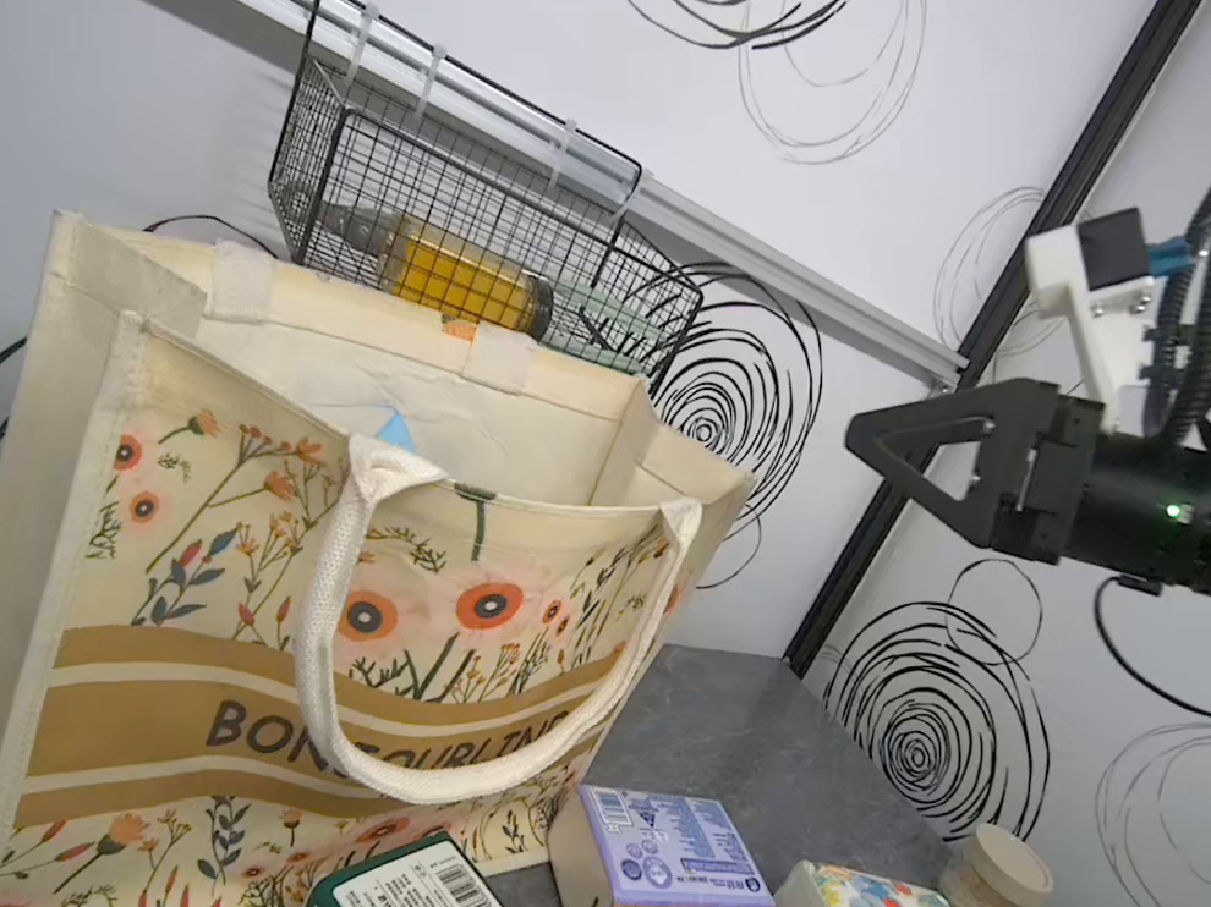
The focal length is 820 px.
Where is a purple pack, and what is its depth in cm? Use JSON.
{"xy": [661, 883], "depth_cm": 54.1}
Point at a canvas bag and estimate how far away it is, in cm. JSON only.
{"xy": [302, 649], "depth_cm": 30.7}
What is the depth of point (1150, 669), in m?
0.817
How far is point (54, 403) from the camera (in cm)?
35.0
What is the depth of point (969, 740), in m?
0.957
